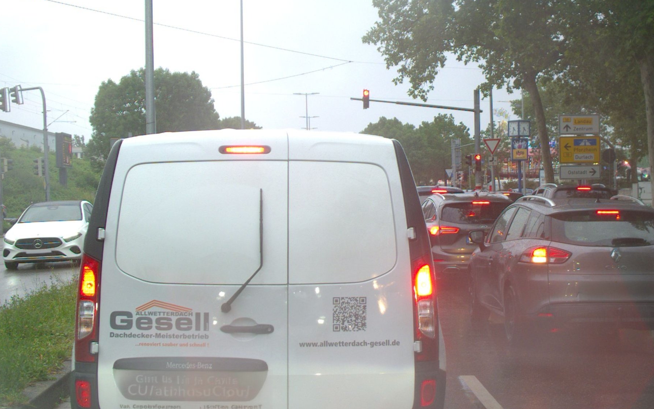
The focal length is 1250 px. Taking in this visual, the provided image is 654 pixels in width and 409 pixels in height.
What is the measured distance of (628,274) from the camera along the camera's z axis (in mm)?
11354

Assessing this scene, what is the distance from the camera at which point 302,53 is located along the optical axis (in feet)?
18.0

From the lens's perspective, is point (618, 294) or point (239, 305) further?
point (618, 294)

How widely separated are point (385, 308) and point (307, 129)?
0.86 m

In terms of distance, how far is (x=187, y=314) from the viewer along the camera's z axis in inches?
217

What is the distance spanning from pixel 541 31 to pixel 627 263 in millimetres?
24961

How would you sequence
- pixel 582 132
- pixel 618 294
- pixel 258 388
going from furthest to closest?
pixel 582 132 > pixel 618 294 > pixel 258 388

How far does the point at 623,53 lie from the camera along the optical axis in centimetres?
3346

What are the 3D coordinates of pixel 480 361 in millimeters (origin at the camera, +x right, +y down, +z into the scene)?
(679, 689, 5520)

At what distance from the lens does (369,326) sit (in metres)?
5.49

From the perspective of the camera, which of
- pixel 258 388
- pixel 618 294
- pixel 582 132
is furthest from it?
pixel 582 132

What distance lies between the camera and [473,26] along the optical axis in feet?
152

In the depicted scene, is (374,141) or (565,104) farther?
(565,104)

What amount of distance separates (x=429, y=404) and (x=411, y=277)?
1.84 ft

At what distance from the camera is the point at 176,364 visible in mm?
5486

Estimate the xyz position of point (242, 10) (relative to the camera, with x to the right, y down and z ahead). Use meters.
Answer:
(-0.38, -0.85, 5.50)

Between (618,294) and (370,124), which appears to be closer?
(370,124)

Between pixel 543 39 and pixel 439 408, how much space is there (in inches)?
1230

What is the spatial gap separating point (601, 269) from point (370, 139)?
20.8 feet

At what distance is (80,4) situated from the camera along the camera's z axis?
5.53 meters

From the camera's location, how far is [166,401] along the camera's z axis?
5454mm

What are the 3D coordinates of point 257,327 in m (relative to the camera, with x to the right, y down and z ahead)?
(-0.30, 0.54, 5.48)

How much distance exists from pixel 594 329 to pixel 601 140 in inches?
1289
